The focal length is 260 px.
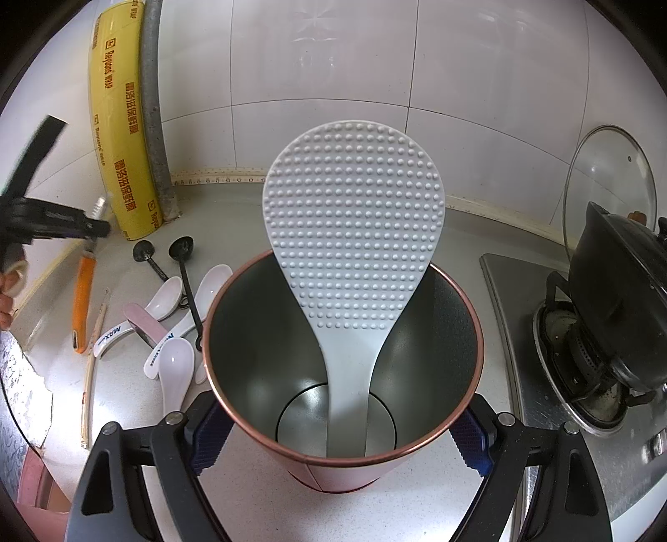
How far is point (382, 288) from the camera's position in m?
0.094

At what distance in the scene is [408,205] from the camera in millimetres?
80

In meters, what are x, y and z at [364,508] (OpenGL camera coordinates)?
(0.019, -0.145, -0.128)

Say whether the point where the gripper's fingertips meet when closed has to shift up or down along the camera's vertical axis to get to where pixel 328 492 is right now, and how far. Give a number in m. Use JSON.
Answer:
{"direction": "down", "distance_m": 0.098}

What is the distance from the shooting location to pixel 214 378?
64mm

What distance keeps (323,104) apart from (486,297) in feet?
1.191

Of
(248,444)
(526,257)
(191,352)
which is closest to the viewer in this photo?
(248,444)

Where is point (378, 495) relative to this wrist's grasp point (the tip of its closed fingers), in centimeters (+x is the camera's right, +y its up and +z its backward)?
(2.9, -10.3, -0.6)

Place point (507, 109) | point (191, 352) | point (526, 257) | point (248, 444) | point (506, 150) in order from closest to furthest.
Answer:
point (248, 444)
point (191, 352)
point (507, 109)
point (506, 150)
point (526, 257)

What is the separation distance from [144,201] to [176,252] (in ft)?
0.508

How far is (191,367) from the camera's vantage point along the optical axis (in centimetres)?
18.7

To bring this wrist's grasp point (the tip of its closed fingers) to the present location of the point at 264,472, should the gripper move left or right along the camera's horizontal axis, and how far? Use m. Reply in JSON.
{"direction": "left", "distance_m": 0.051}

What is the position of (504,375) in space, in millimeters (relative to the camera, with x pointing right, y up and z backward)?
(166, -82, -204)

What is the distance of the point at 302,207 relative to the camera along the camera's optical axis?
0.084 m

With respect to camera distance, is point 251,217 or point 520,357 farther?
point 251,217

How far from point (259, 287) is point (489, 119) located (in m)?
0.400

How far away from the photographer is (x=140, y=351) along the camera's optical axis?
0.203 metres

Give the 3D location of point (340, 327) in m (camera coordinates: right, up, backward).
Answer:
(0.002, -0.014, -0.103)

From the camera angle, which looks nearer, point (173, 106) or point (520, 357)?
point (520, 357)

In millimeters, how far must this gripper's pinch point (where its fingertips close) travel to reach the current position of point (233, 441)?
111

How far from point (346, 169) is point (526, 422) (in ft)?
0.773

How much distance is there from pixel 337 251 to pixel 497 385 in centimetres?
21.2

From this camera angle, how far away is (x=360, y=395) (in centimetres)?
10.4

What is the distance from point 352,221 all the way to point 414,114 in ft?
1.110

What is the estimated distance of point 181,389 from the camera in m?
0.174

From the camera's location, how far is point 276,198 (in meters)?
0.083

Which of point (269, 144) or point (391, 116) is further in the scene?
point (269, 144)
